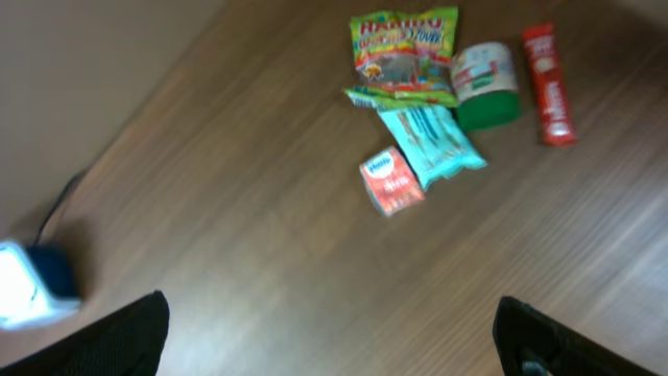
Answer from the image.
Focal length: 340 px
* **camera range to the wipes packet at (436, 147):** 16.3 inches
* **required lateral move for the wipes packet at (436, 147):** Right
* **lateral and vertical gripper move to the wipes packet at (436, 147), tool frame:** Right 5.0 inches / down 2.3 inches
